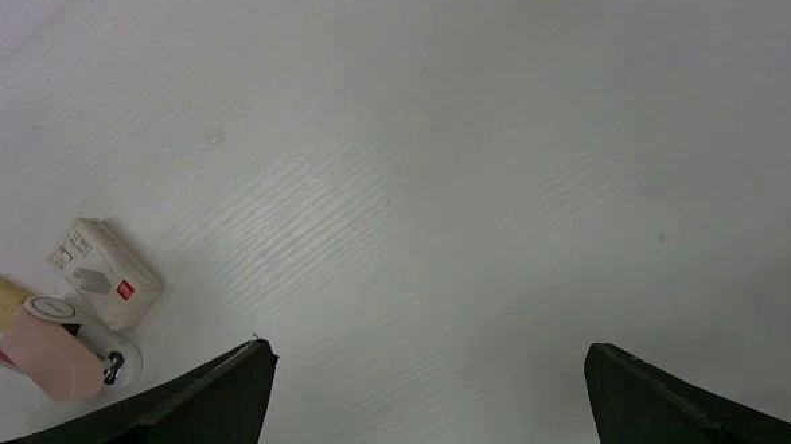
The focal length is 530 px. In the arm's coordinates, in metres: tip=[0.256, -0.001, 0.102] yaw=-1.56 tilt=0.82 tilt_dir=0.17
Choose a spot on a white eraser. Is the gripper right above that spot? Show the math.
White eraser: pixel (105, 272)
Where the gripper would land: (465, 314)
Offset right in the image ≈ -0.181 m
Offset up in the image ≈ 0.020 m
Image right, in the arm's axes = (cos(yaw), sin(yaw)) = (cos(-1.56), sin(-1.56)) = (0.011, -1.000)
Image up, in the arm's axes = (-sin(yaw), cos(yaw)) = (1.000, 0.011)
Move = offset right × image right + offset up × image up = -0.181 × (0.011, -1.000) + 0.020 × (1.000, 0.011) = (0.018, 0.181) m
Goal = tip + move = (0.256, -0.001) + (0.018, 0.181) = (0.274, 0.180) m
Length of the move = √(0.018² + 0.181²) = 0.182 m
Lined up (within 0.02 m)? 0.182 ≥ 0.02, so no
